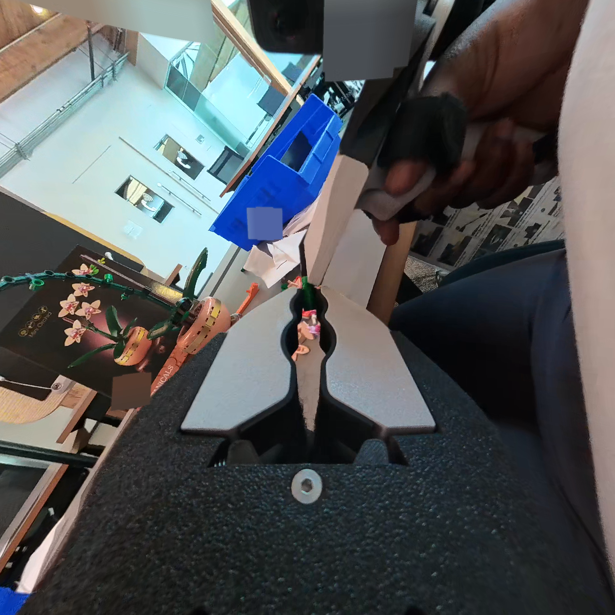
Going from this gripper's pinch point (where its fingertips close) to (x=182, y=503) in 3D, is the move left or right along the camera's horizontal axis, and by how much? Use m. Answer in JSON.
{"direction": "left", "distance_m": 0.023}

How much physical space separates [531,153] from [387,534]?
7.08 inches

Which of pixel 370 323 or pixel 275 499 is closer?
pixel 275 499

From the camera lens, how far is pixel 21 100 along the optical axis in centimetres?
351.4

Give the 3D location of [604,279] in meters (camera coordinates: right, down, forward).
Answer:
(0.103, -0.010, 0.089)

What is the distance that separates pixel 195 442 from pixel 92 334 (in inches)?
18.37

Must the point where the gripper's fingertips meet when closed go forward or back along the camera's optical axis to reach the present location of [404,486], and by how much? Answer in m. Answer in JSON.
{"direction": "back", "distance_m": 0.095}

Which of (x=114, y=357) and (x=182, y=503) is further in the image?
(x=114, y=357)

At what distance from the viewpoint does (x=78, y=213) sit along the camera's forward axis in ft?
12.792

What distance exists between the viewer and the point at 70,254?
0.437m

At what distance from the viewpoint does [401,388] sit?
0.241 feet

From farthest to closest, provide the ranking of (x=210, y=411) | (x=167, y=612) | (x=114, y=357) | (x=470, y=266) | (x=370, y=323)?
(x=114, y=357), (x=470, y=266), (x=370, y=323), (x=210, y=411), (x=167, y=612)

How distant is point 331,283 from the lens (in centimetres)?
27.7

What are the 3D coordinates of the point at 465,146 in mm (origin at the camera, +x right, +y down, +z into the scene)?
(80, -82, 131)

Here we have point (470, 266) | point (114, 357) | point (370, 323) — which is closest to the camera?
point (370, 323)

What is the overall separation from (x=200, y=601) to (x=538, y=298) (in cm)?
28.8

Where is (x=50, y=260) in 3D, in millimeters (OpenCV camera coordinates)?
(-474, -86, 475)

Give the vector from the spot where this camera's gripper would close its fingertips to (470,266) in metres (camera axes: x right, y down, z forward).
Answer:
(0.233, -0.050, 0.226)

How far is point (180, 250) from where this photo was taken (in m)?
4.709

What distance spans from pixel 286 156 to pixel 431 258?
0.454 meters

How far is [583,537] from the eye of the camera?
15.0 cm

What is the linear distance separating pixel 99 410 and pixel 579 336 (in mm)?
2067

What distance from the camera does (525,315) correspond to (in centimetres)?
22.6

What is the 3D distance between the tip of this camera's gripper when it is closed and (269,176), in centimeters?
35.5

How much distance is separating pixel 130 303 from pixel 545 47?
51.8cm

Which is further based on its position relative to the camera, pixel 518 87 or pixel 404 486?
pixel 518 87

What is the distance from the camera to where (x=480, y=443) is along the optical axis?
0.060 meters
